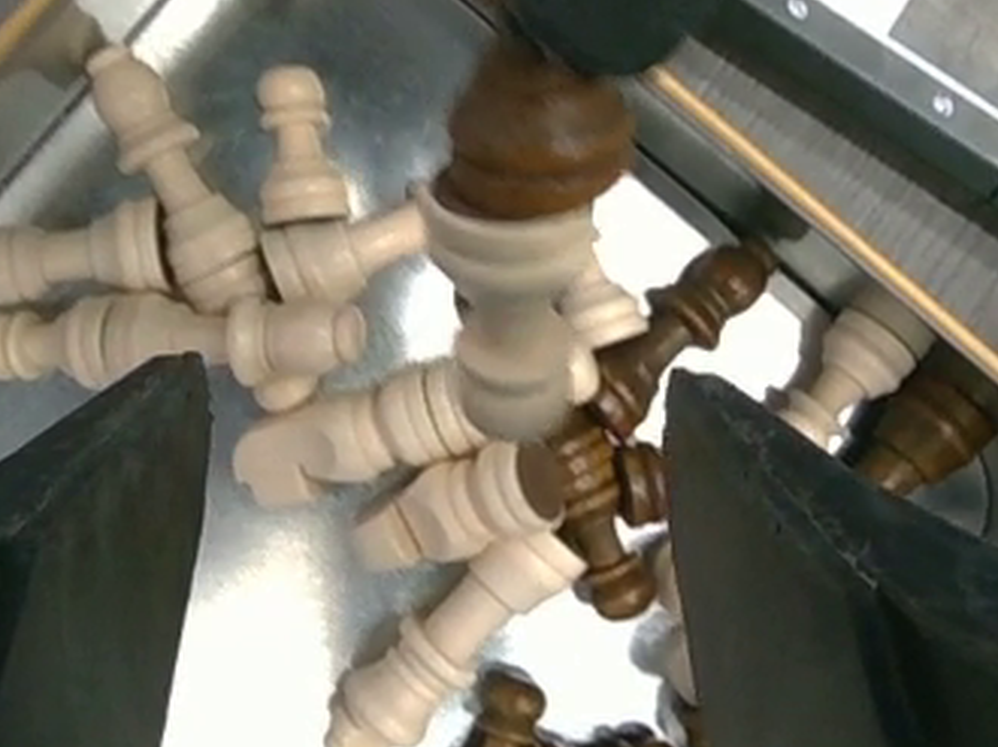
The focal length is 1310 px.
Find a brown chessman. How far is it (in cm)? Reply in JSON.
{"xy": [929, 427], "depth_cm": 22.7}
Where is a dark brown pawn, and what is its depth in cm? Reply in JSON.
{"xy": [724, 276], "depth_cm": 23.1}
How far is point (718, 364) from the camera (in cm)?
24.4
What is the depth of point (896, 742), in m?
0.069
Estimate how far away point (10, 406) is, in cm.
23.6
